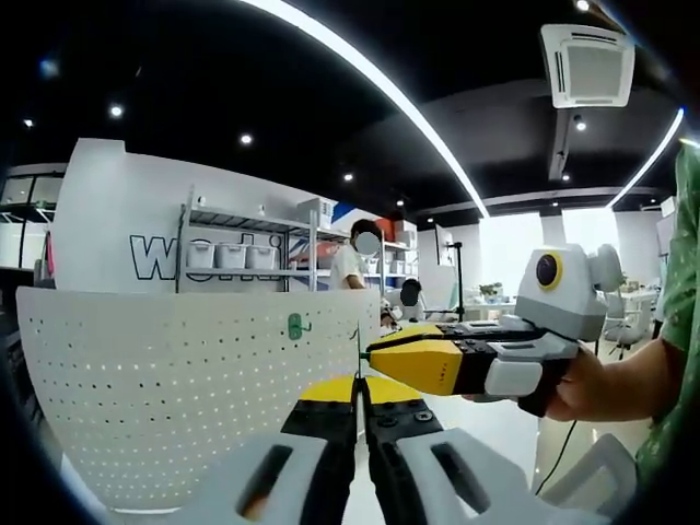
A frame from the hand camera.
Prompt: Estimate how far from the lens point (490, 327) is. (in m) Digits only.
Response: 0.140

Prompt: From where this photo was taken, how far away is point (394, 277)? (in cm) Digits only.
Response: 440.1

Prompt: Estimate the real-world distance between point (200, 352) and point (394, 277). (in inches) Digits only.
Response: 168.1

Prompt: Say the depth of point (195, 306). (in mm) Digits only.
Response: 238

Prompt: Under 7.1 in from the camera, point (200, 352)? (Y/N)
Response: N.

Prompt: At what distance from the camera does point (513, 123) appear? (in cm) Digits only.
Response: 194.4

